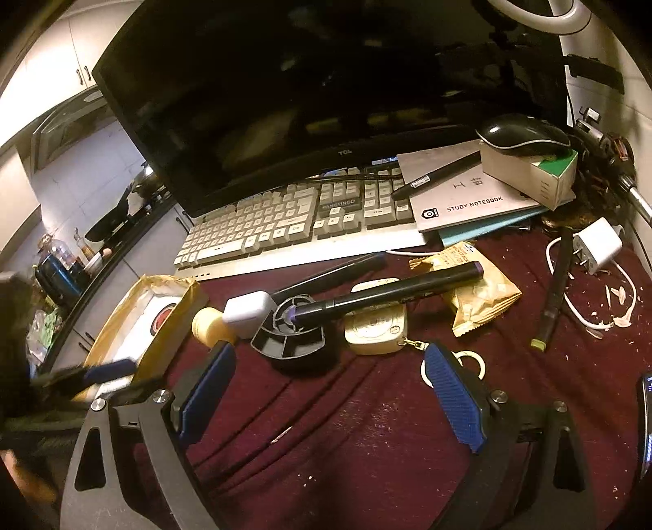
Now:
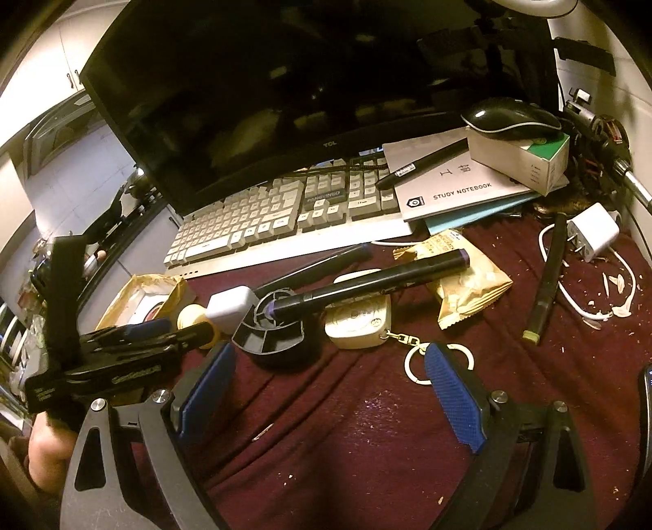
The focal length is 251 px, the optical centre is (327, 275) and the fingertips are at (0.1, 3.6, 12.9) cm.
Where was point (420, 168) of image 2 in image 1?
[434, 180]
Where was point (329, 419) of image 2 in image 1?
[348, 422]
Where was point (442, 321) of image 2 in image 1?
[457, 330]
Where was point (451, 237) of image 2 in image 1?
[465, 249]
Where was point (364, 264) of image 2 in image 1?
[379, 273]
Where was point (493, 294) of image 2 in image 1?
[504, 304]
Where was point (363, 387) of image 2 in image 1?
[381, 392]
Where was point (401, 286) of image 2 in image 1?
[419, 296]
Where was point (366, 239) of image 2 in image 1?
[381, 248]
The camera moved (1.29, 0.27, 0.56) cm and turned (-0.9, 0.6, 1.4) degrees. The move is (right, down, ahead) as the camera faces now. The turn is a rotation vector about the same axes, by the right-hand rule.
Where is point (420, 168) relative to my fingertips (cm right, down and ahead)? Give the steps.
Match in image 1: (434, 180)
Lens distortion: too large to triangulate
Depth by eye ≈ 22.8 cm
Right of the camera ≈ 9.6 cm
Down from the camera ≈ -11.0 cm
From the fingertips = (right, down, depth) - fingertips = (9.6, -11.0, 22.8) - (0.1, 3.6, 12.9) = (9.5, -14.6, 9.9) cm
If I closed now, would that point be between the fingertips? no
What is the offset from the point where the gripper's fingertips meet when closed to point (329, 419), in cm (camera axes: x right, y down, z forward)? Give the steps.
Match in image 1: (348, 422)
Lens distortion: too large to triangulate
Depth by eye ≈ 13.5 cm
Right of the camera ≈ 0.1 cm
Down from the camera ≈ 8.8 cm
From the fingertips = (right, down, depth) - fingertips = (0.1, 8.8, 13.5) - (0.1, 3.6, 12.9) = (0.0, 5.2, 0.6) cm
If I closed now, would that point be between the fingertips? no
